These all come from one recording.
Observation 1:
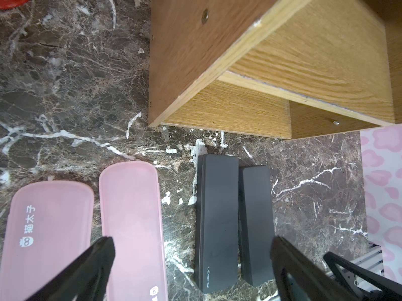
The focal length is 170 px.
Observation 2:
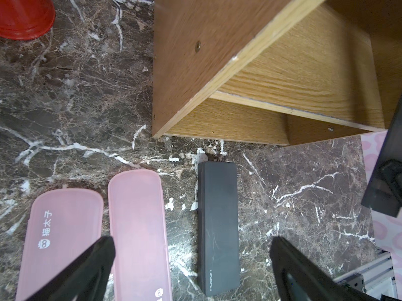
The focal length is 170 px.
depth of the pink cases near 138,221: 23.0 cm
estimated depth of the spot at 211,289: 26.3 cm
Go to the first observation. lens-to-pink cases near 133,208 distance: 21.4 cm
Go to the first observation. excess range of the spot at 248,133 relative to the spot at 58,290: 26.6 cm
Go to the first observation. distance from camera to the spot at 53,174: 19.1 cm
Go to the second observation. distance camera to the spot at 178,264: 26.8 cm
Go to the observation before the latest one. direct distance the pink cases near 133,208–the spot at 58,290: 16.3 cm
